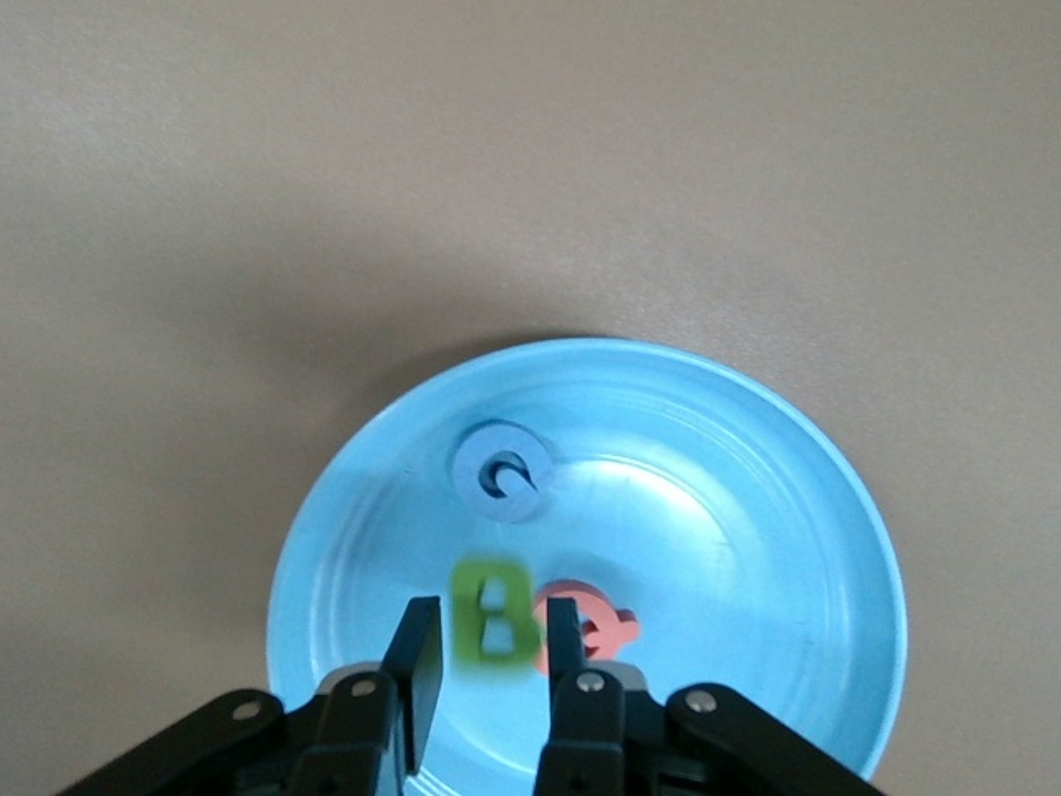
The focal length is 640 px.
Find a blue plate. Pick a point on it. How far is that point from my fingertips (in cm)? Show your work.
Where the fingertips would meet: pixel (492, 634), depth ≈ 16.4 cm
Blue plate: pixel (690, 501), depth ≈ 21.2 cm
Ahead = object depth - fingertip depth = 21.2 - 16.4 = 4.8 cm
Right of the fingertips ≈ 6.2 cm
Down from the fingertips ≈ -2.6 cm
Distance = sqrt(ahead^2 + right^2 + down^2) = sqrt(4.8^2 + 6.2^2 + (-2.6)^2) = 8.3 cm
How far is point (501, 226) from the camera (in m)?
0.205
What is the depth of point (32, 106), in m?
0.199
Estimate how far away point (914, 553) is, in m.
0.219
